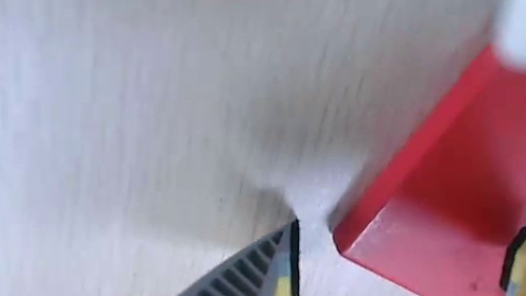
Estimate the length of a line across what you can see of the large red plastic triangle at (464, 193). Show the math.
Real size ≈ 5.9 cm
Edges: (414, 292), (525, 73)
Size in pixels = √((525 − 414)² + (292 − 73)²) = 246 px
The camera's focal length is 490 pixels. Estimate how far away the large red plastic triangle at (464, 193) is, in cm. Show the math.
Distance from the camera = focal length × real size ÷ size in pixels = 490 × 5.9 ÷ 246 = 11.8 cm
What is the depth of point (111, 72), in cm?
9.1
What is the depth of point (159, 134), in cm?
9.7
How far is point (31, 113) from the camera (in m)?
0.091
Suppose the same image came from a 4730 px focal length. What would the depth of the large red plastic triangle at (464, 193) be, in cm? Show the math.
Distance from the camera = focal length × real size ÷ size in pixels = 4730 × 5.9 ÷ 246 = 113.4 cm
